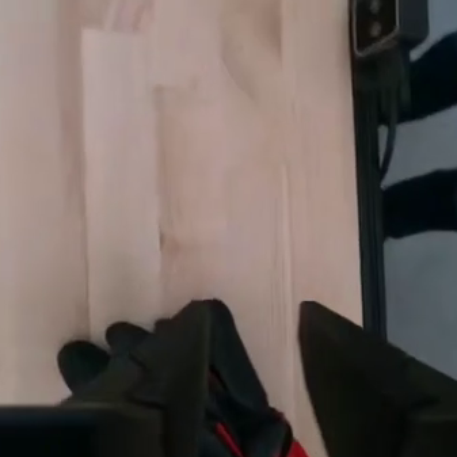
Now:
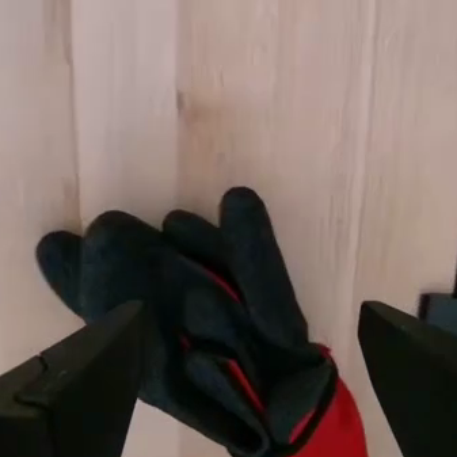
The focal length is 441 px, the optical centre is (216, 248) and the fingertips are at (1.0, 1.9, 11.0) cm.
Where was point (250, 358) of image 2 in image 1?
[230, 422]
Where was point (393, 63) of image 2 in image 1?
[302, 208]
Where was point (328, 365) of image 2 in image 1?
[284, 423]
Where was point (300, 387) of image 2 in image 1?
[267, 438]
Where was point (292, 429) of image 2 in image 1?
out of view
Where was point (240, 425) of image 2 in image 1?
out of view
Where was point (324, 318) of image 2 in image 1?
[276, 387]
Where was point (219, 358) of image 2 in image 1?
[210, 423]
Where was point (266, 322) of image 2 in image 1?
[239, 392]
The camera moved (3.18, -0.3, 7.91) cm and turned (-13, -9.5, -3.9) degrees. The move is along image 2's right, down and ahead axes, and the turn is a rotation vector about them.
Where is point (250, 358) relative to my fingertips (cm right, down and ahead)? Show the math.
Match in image 1: (230, 422)
Lens distortion: small
Without the rotation = (230, 422) rotated by (13, 9.5, 3.9) degrees = (293, 319)
Disparity in x = 293 − 250 = 43 px
Pixels from centre = 293 − 216 = 77 px
Depth = (focal length × move right − pixels from centre × move ahead) ÷ disparity = (441 × 3.18 − 77 × 7.91) ÷ 43 = (1402.38 − 609.07) ÷ 43 = 793.31 ÷ 43 = 18.4 cm
Right of the camera = (x − centre x) × depth ÷ focal length = (250 − 216) × 18.4 ÷ 441 = 1.4 cm
Down from the camera = (y − centre y) × depth ÷ focal length = (358 − 248) × 18.4 ÷ 441 = 4.6 cm
From the fingertips = (right, down, depth) − fingertips = (1.4, 4.6, 18.4) − (1.0, 1.9, 11.0) = (0.4, 2.7, 7.4) cm
Between the fingers? no
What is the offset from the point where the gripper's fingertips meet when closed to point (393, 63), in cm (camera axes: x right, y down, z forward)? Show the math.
Match in image 1: (302, 208)
Lens distortion: small
Without the rotation = (302, 208) rotated by (13, 9.5, 3.9) degrees = (394, 108)
Disparity in y = 108 − 63 = 45 px
Pixels from centre = 108 − 248 = -140 px
Depth = (focal length × move down − pixels from centre × move ahead) ÷ disparity = (441 × (-0.3) − (-140) × 7.91) ÷ 45 = (-132.3 − (-1107.4)) ÷ 45 = 975.1 ÷ 45 = 21.7 cm
Right of the camera = (x − centre x) × depth ÷ focal length = (393 − 216) × 21.7 ÷ 441 = 8.7 cm
Down from the camera = (y − centre y) × depth ÷ focal length = (63 − 248) × 21.7 ÷ 441 = -9.1 cm
From the fingertips = (right, down, depth) − fingertips = (8.7, -9.1, 21.7) − (1.0, 1.9, 11.0) = (7.7, -11.0, 10.7) cm
Between the fingers? no
